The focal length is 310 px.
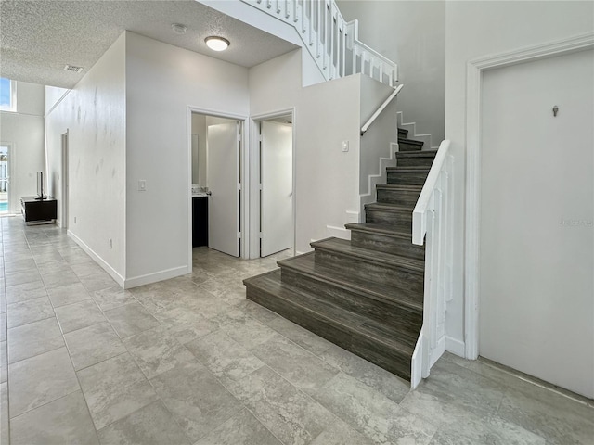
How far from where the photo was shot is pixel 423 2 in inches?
181

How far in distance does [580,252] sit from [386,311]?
47.4 inches

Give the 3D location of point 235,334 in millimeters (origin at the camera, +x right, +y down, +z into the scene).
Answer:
(-496, 900, 2533)

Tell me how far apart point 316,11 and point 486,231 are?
11.4 feet

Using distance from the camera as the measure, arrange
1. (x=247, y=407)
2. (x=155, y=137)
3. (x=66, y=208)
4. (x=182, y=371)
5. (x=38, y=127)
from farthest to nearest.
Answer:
(x=38, y=127), (x=66, y=208), (x=155, y=137), (x=182, y=371), (x=247, y=407)

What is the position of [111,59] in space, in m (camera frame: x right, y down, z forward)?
(-2.18, -1.92, 3.71)

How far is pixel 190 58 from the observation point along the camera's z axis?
151 inches

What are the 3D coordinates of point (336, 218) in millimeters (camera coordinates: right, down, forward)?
(451, -48, 3604)

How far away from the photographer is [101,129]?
13.4 feet

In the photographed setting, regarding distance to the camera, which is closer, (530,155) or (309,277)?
(530,155)

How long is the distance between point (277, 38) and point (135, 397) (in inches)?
141

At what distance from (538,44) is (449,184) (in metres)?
0.94

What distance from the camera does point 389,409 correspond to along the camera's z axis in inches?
67.9

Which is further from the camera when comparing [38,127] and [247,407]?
[38,127]

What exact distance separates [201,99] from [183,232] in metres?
1.69

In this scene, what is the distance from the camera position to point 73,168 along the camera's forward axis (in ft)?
18.6

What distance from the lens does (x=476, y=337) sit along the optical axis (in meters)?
2.21

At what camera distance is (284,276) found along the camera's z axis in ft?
10.3

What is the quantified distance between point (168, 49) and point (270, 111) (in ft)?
4.50

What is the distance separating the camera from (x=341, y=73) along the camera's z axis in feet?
14.2

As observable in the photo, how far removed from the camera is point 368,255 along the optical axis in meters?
2.69

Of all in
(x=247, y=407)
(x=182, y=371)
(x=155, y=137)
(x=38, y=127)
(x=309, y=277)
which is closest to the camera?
(x=247, y=407)

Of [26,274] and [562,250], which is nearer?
[562,250]
